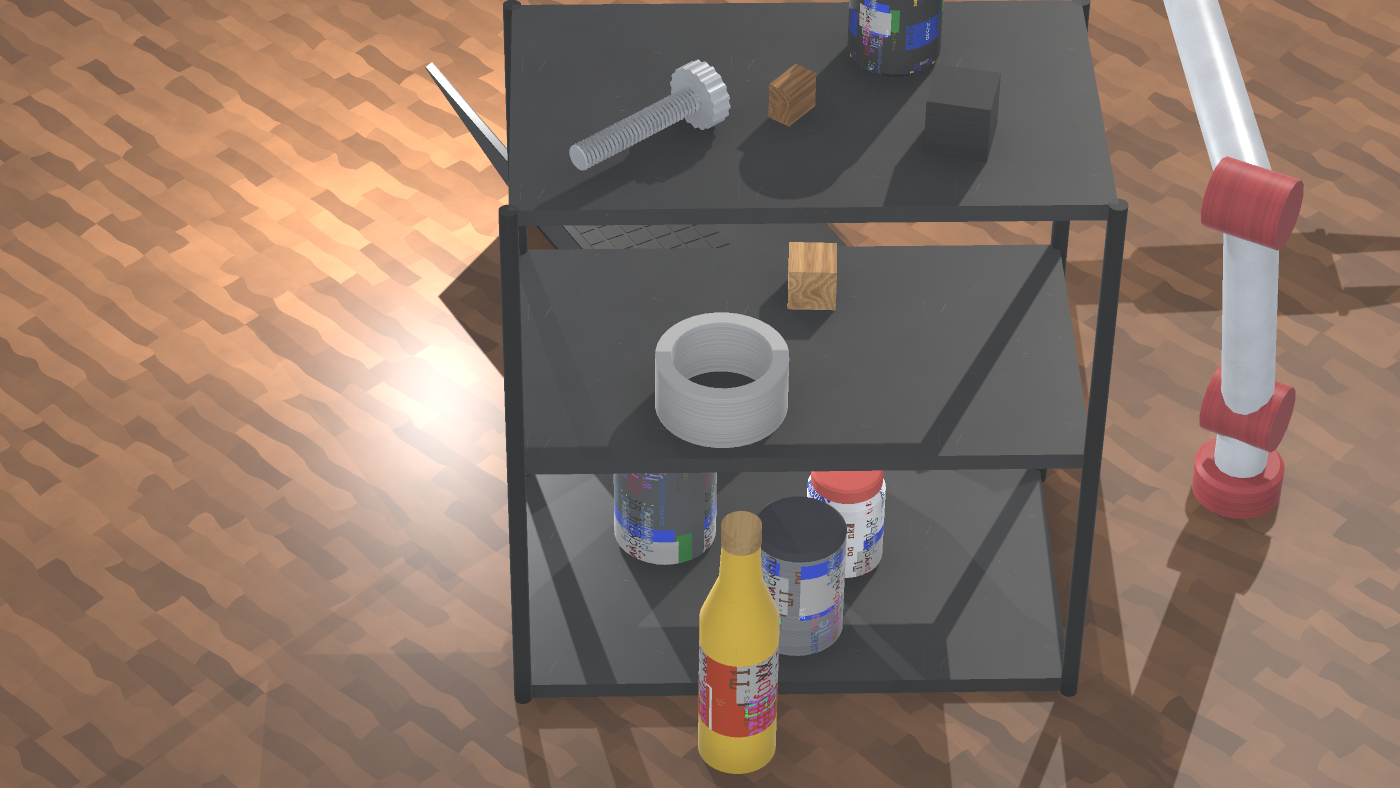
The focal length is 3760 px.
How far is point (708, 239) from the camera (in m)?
3.354
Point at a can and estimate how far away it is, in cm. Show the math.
Position in the image: (804, 571)
Edges: (799, 496), (814, 653)
Span in pixels = sqrt((814 - 799)^2 + (653 - 496)^2) = 158 px
Actual span: about 12.5 cm
Distance from the camera = focal length * actual span / span in pixels = 3760 * 12.5 / 158 = 297.5 cm
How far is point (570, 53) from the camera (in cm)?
276.5
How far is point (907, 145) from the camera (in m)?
2.683
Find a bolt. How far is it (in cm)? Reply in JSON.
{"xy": [685, 100], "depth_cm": 267.2}
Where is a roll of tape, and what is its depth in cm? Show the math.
Position in the image: (721, 406)
Edges: (655, 380), (788, 380)
Span in pixels = 788 - 655 = 133 px
Actual span: about 9.8 cm
Distance from the camera = focal length * actual span / span in pixels = 3760 * 9.8 / 133 = 277.1 cm
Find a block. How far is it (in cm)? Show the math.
Position in the image: (812, 276)
Edges: (812, 242), (812, 309)
Span in pixels = 309 - 242 = 67 px
Actual span: about 5.2 cm
Distance from the camera = focal length * actual span / span in pixels = 3760 * 5.2 / 67 = 291.8 cm
